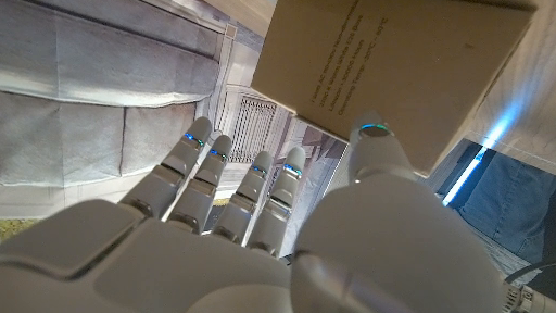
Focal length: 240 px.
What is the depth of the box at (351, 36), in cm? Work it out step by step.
Real size ≈ 15.1 cm
Opposite edges: (277, 4), (484, 96)
Size in pixels = √((484 − 277)² + (96 − 4)²) = 227 px
Distance = focal length × real size ÷ size in pixels = 240 × 15.1 ÷ 227 = 16.0 cm
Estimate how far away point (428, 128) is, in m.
0.139
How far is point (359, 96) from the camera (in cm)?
16.1
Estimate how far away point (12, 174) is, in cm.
41.2
